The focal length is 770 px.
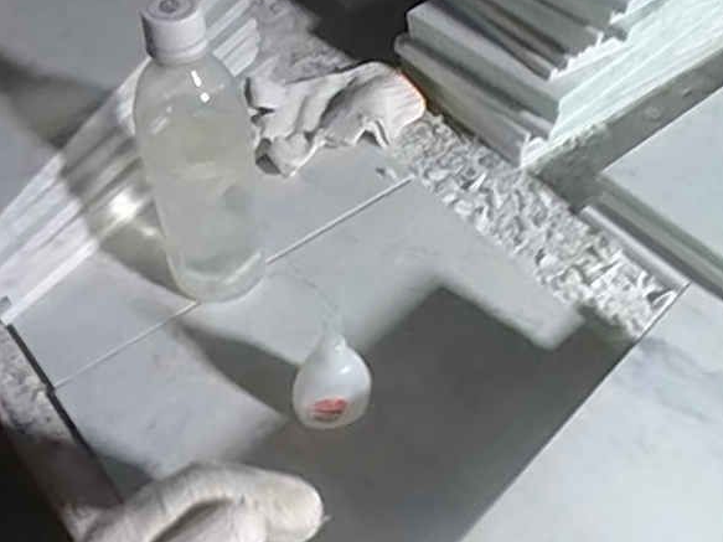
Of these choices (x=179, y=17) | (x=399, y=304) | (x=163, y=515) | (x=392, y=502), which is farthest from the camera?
(x=399, y=304)

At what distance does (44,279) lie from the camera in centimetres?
52.4

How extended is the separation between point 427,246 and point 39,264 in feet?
0.885

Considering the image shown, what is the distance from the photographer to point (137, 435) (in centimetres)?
46.2

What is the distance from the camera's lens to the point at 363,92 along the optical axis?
2.076 ft

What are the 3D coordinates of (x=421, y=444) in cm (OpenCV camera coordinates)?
(3.5, 10.4, 45.9)

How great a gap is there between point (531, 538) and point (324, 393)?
0.501 feet

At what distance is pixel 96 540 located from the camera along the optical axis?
294 mm

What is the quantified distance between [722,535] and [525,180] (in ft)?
1.156

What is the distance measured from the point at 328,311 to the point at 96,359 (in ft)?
0.506

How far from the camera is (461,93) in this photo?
640 mm

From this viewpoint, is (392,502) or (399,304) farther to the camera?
(399,304)

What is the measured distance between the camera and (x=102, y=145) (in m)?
0.526

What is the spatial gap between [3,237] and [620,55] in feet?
1.529

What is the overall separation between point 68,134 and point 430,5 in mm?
311

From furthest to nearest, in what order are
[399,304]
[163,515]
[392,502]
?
[399,304], [392,502], [163,515]

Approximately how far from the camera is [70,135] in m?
0.494

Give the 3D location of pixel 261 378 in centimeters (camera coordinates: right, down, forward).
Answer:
(-6.4, 6.9, 48.9)

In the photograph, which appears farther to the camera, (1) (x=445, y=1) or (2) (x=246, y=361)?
(1) (x=445, y=1)

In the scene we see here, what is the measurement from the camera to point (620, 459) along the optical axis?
34.3 centimetres

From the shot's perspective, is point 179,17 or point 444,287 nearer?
point 179,17

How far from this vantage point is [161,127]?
0.449m

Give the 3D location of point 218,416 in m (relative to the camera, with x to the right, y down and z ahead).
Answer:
(-0.088, 0.089, 0.471)
